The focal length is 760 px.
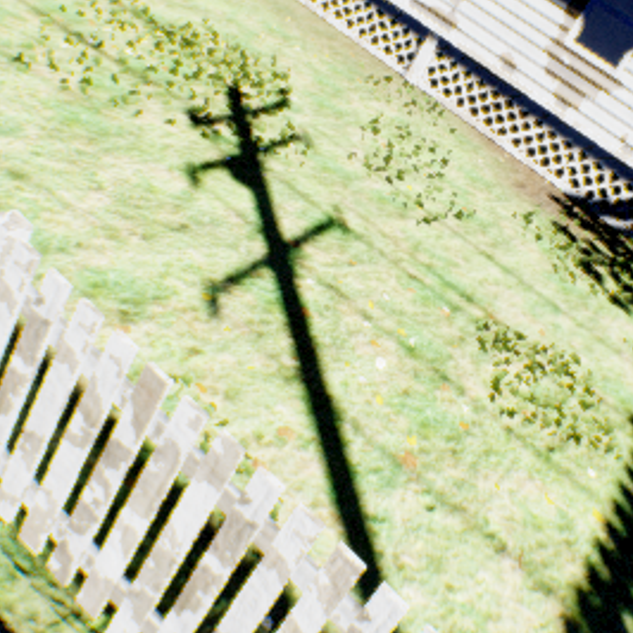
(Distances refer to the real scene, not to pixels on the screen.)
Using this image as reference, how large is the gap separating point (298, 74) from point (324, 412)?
6.58m

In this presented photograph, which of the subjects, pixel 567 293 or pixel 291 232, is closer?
pixel 291 232

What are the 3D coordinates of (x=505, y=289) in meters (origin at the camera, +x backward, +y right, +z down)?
(-8.15, 2.09, -0.32)

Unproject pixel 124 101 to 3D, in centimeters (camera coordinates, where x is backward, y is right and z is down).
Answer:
(-749, -182, -212)

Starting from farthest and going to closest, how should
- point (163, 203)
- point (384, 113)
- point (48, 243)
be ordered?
point (384, 113) > point (163, 203) > point (48, 243)

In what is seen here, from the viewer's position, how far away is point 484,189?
409 inches

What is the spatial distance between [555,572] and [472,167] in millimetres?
6955

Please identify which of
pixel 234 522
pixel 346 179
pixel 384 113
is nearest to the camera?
pixel 234 522

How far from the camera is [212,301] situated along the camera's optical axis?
576cm

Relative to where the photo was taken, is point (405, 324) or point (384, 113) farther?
point (384, 113)

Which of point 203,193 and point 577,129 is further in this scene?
point 577,129

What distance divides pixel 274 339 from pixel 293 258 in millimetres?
1187

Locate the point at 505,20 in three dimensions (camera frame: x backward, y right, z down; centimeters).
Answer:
(-1161, 309, -486)

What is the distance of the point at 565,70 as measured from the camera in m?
11.3

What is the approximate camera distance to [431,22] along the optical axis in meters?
12.2

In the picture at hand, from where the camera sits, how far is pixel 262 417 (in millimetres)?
5070

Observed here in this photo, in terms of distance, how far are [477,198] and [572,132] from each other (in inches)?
117

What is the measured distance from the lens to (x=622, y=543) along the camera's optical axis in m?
5.67

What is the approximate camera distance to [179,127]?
7644 mm

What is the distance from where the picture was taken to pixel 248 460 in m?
4.75

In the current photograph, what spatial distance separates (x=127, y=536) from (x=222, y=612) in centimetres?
83

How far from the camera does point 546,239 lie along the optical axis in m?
9.95

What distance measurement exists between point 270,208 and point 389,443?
109 inches
